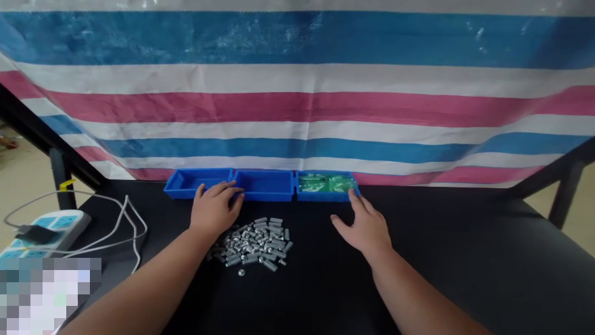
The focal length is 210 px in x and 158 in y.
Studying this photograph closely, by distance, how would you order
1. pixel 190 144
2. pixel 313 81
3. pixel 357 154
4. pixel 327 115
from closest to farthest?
1. pixel 313 81
2. pixel 327 115
3. pixel 190 144
4. pixel 357 154

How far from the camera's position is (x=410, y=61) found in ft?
1.049

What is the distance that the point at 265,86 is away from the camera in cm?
33.4

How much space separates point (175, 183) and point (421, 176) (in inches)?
25.53

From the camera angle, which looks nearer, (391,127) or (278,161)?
(391,127)

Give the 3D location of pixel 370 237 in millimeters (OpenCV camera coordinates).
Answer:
(135, 170, 403)

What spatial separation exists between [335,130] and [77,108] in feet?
1.555

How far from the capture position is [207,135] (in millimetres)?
425

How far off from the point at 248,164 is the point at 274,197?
0.131m

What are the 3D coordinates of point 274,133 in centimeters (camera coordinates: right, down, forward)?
(-4.8, -9.2, 43.3)

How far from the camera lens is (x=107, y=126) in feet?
1.286

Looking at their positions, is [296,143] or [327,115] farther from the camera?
[296,143]

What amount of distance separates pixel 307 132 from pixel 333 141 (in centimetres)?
6.8

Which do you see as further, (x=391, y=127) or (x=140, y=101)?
(x=391, y=127)

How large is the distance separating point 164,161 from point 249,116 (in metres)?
0.286

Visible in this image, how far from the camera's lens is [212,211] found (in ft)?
1.299

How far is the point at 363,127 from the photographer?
16.78 inches

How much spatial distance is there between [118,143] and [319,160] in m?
0.458

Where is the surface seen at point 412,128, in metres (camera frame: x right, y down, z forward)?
(0.223, -0.101, 0.424)

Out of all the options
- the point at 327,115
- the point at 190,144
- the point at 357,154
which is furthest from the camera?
the point at 357,154

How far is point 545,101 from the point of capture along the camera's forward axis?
403 millimetres

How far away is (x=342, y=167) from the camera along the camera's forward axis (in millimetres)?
534

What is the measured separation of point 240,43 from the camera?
0.931 feet
